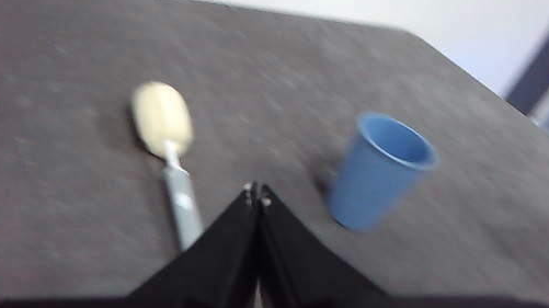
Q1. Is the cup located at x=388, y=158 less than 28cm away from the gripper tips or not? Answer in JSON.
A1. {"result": false}

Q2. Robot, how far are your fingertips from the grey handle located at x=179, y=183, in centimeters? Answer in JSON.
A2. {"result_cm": 35}

